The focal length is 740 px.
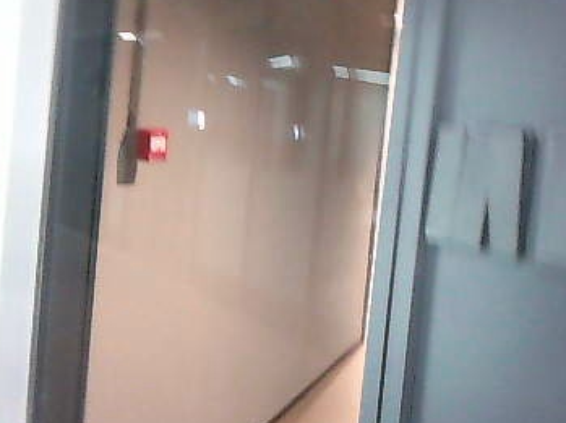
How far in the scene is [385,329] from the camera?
1.931ft

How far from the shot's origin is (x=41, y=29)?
4.935 ft

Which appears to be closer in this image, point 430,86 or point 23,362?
point 430,86

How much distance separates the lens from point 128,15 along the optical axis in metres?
1.975

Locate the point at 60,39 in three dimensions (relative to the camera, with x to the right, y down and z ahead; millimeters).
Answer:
(-424, -332, 1477)

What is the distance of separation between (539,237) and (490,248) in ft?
0.143

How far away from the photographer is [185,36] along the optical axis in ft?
7.258

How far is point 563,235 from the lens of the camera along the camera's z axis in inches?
17.53

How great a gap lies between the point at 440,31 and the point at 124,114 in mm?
1578

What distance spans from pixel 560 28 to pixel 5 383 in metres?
1.432

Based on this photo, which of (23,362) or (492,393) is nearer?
(492,393)

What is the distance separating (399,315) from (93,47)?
1152 mm

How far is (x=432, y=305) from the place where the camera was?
0.549m

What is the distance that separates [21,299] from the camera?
1.556 meters

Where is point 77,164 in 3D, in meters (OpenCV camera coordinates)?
(-0.412, -0.096, 1.554)

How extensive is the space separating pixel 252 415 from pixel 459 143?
2.619 m

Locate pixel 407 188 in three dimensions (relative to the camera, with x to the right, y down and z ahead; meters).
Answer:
(0.097, -0.018, 0.566)

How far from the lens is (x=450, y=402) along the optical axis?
1.753 feet

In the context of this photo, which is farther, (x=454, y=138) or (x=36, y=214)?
(x=36, y=214)

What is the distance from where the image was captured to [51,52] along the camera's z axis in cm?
148.5

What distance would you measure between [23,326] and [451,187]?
123.6 cm
